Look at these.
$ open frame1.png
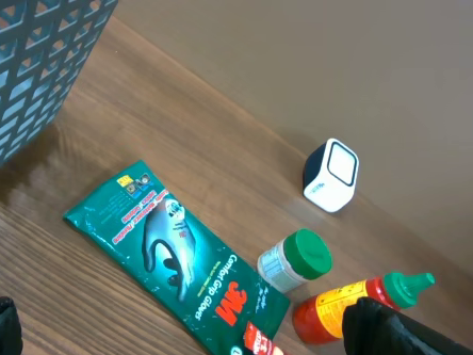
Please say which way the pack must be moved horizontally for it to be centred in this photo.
Right
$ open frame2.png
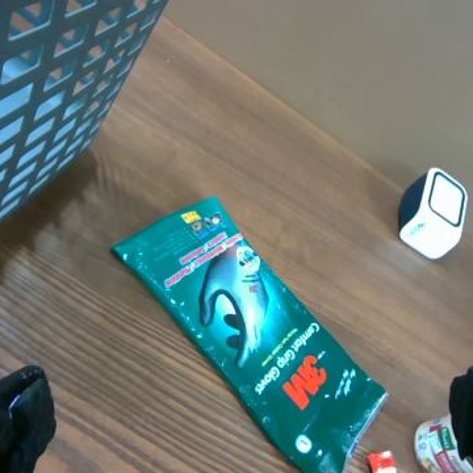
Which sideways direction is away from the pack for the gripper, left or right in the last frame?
Left
